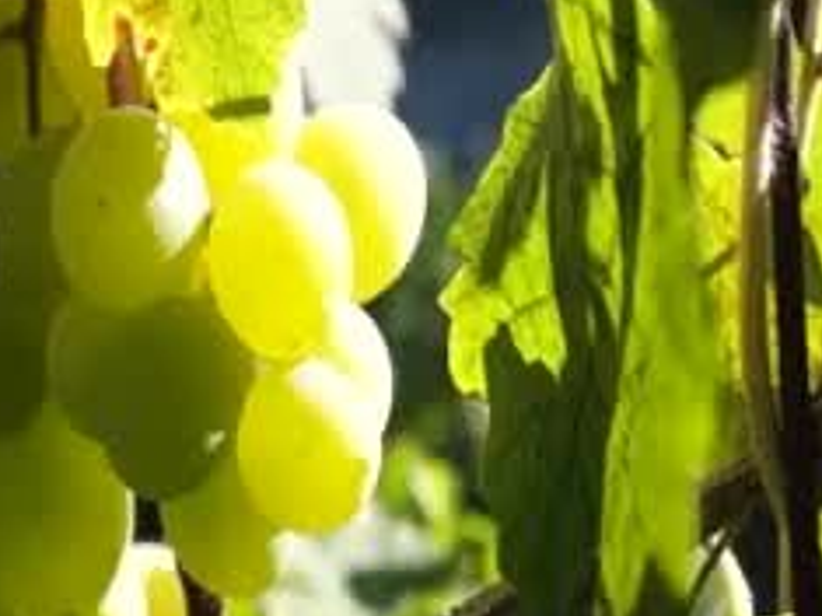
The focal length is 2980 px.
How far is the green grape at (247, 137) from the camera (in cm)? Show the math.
Edges: (178, 125), (302, 71)
Actual size ≈ 2.1 cm
Size in the image = √((302 - 178)² + (125 - 71)²) = 135 px
Distance = focal length × actual size / size in the image = 2980 × 2.1 / 135 = 46.4 cm
